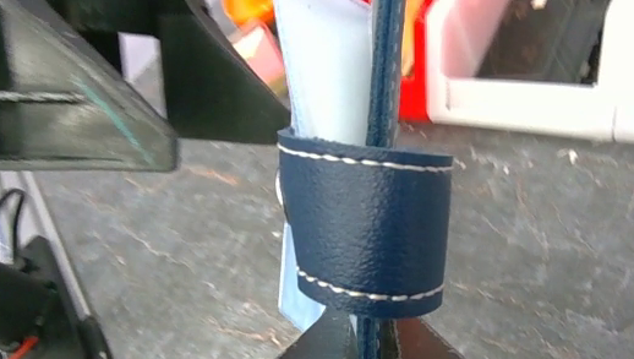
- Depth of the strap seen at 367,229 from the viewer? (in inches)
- approx. 3.2in
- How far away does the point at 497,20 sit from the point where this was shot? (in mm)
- approx. 397mm
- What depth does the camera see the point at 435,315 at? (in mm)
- approx. 308mm
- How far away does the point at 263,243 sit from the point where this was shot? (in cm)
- approx. 41.5cm
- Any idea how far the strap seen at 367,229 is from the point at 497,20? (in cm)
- approx. 36.5cm
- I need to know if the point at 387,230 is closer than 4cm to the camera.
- no
